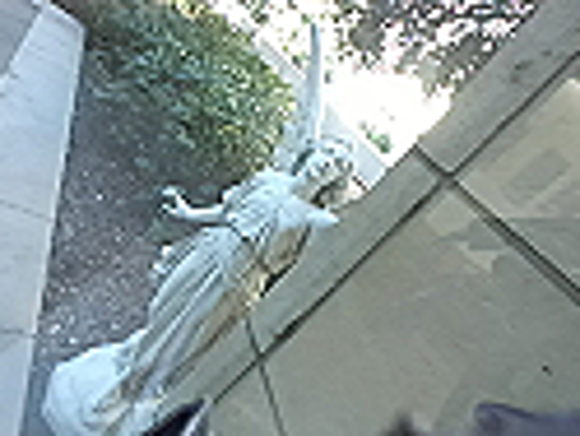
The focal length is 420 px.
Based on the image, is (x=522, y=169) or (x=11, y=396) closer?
(x=522, y=169)

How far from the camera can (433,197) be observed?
0.495 metres

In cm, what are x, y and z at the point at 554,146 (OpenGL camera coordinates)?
(26.4, 7.2, -41.9)

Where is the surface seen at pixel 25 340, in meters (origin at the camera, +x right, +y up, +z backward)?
(-0.871, -0.406, -1.385)

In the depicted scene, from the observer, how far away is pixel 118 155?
2328 mm

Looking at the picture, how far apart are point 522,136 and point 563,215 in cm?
9.9

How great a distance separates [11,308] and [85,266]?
1.073 ft

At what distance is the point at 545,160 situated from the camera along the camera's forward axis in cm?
42.1

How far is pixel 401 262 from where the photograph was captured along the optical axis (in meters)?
0.500

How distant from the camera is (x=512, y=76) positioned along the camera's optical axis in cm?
46.8

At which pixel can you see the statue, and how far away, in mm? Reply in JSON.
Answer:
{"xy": [211, 252], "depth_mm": 1048}

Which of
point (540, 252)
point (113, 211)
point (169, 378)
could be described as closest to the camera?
point (540, 252)

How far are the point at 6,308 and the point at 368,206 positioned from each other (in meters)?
1.407

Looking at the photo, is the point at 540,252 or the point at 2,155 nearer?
the point at 540,252

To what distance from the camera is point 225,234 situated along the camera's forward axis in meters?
1.033

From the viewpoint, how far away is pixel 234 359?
65.9 centimetres

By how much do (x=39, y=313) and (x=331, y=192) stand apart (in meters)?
1.168

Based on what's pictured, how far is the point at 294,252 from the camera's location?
995 millimetres
